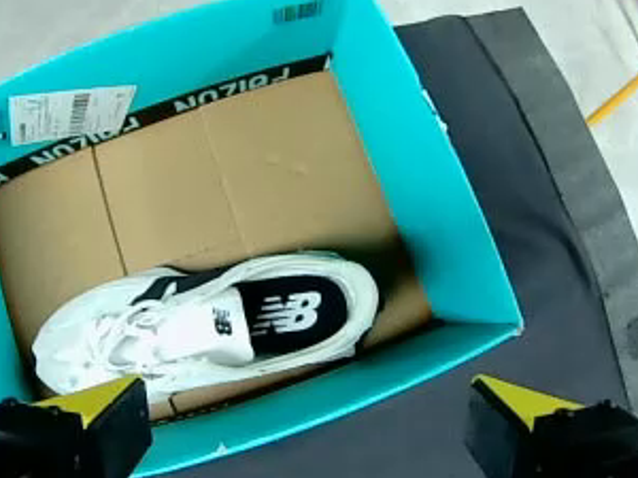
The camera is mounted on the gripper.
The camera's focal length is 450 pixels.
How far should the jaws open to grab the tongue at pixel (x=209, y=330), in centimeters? My estimate is 4 cm.
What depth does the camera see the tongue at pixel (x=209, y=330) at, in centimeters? Approximately 29 cm.
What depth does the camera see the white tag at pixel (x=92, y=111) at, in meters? Depth: 0.35 m.
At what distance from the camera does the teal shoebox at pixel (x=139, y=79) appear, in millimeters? Roughly 334 mm from the viewpoint.
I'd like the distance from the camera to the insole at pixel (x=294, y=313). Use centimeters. It's 35 cm away.
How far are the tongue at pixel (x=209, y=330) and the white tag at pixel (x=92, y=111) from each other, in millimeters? It's about 214 mm.
